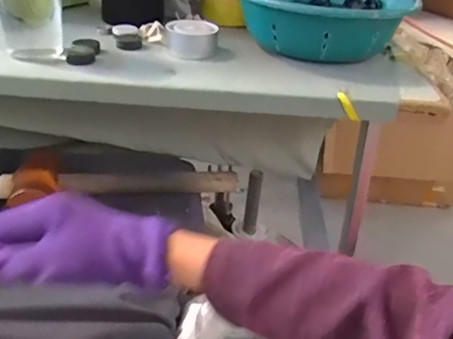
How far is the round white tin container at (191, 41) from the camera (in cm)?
62.7
